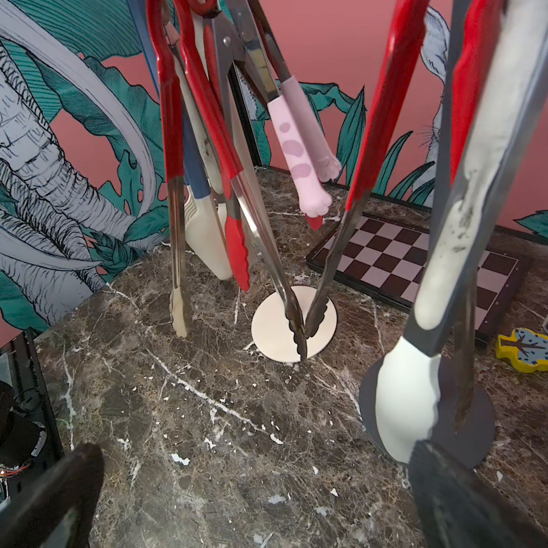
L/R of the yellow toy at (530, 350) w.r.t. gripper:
right
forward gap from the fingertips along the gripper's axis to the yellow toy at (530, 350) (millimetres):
227
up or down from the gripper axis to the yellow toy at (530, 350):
down
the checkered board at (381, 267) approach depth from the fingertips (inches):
15.1
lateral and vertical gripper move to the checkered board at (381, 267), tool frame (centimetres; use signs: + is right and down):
20.2, 11.0
